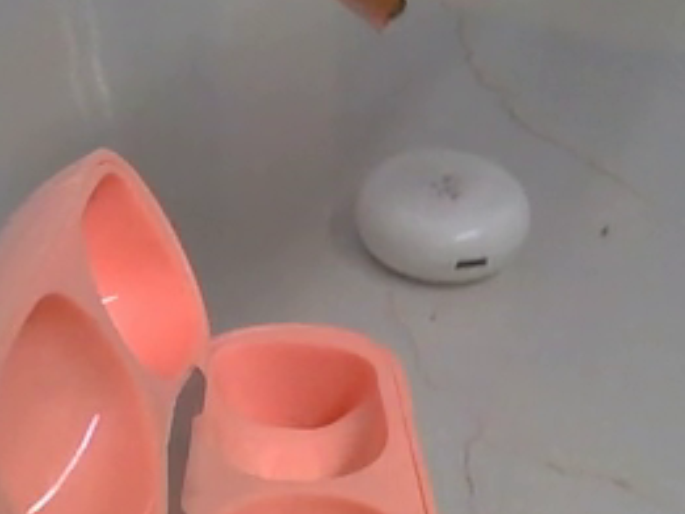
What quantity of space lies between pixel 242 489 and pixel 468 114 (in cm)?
30.4

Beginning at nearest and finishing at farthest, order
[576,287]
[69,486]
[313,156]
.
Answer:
[69,486] → [576,287] → [313,156]

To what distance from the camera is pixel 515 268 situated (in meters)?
0.30

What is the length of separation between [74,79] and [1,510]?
0.35 meters

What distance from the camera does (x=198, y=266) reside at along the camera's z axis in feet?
0.97

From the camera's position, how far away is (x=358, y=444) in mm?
92

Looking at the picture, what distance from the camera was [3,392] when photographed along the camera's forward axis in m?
0.06

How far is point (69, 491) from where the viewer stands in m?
0.07

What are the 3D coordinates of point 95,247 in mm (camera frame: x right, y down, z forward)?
(-22, -1, 90)

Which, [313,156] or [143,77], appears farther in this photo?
[143,77]

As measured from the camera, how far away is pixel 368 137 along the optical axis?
0.35 m

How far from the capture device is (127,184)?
3.66 inches

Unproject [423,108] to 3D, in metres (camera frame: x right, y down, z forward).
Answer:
(0.029, -0.053, 0.374)

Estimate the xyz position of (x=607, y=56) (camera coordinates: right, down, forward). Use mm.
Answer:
(103, -79, 412)

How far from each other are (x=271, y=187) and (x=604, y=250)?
0.10 metres

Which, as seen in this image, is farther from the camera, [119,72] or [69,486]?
[119,72]

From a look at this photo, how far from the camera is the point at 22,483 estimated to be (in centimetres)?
6.4

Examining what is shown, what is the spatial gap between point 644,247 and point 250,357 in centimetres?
23.2

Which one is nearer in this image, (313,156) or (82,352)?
(82,352)

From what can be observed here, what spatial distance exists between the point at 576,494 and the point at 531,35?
0.24 m

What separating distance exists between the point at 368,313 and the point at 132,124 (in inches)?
4.96

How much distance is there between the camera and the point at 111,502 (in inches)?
2.80

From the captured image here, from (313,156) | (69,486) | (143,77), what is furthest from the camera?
(143,77)
